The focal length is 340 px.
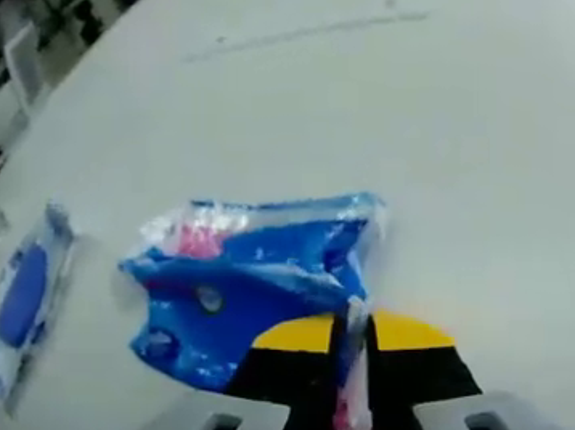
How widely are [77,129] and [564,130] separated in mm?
522

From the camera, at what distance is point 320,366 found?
8.0 cm

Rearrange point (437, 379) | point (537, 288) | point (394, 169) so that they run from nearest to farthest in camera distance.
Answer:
point (437, 379), point (537, 288), point (394, 169)

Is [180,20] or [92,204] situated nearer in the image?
[92,204]

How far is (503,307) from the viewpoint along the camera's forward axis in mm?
123

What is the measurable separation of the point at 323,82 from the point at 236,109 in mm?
74

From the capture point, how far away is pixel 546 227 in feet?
0.423

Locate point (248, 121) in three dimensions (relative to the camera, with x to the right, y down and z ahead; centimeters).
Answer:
(-3.1, -7.1, 25.2)

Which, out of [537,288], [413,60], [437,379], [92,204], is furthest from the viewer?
[92,204]

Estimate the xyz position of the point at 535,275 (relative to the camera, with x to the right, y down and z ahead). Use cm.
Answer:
(10.9, 3.2, 12.2)

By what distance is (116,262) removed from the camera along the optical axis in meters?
0.228

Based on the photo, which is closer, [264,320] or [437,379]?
[437,379]

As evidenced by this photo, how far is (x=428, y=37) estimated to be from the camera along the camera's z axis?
228mm

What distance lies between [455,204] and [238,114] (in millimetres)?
179

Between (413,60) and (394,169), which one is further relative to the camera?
(413,60)

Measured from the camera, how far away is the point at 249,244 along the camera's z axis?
16.3 cm

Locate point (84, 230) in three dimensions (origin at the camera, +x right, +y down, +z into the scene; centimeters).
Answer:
(-18.2, 2.0, 26.6)

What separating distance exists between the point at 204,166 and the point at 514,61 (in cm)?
23.9

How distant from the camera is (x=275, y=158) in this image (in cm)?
22.0

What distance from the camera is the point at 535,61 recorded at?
6.92 inches

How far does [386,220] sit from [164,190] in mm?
165

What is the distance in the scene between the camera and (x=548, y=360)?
102mm

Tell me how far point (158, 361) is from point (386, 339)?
12.9cm
